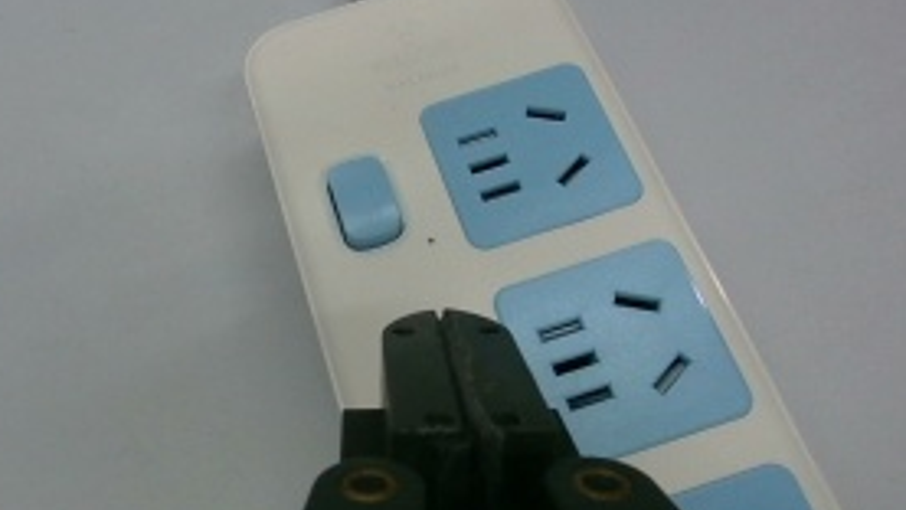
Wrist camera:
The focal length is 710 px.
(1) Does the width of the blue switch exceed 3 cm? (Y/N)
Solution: N
